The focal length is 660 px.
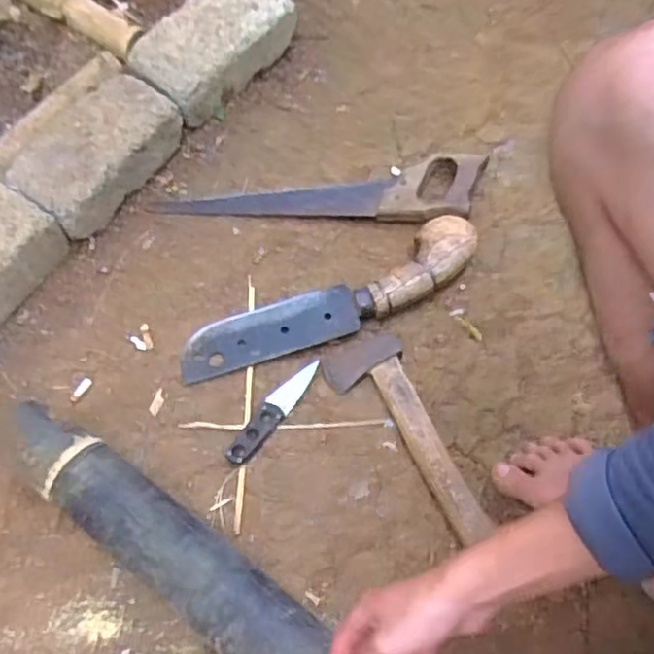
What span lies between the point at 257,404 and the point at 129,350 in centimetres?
17.0

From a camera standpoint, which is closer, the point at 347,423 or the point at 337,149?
the point at 347,423

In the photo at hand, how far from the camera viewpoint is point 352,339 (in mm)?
775

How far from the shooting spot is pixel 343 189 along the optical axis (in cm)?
86.7

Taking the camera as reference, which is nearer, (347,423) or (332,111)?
(347,423)

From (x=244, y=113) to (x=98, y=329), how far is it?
0.351 m

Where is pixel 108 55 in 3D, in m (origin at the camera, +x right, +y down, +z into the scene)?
(-0.283, -0.342, 0.942)

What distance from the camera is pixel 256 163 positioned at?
2.968 ft

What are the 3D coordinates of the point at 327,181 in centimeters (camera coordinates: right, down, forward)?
(0.3, -18.0, 89.3)

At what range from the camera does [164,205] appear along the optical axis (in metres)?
0.881

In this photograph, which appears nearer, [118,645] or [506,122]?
[118,645]

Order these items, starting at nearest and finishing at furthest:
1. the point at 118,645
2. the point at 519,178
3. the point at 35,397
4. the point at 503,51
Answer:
the point at 118,645
the point at 35,397
the point at 519,178
the point at 503,51

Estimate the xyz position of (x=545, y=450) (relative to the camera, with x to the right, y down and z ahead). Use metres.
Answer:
(0.233, 0.132, 0.681)

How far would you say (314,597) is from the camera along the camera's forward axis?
25.33 inches

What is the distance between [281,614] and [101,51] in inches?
30.04

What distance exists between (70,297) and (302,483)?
37.6cm

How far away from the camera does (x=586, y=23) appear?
101.5cm

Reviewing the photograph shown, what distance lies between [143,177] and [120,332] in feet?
0.682

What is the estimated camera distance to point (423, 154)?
0.907m

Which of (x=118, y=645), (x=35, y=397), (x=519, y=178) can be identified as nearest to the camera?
(x=118, y=645)

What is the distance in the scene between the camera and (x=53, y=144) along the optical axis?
2.765 ft

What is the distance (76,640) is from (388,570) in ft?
1.078

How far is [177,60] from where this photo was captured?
902mm
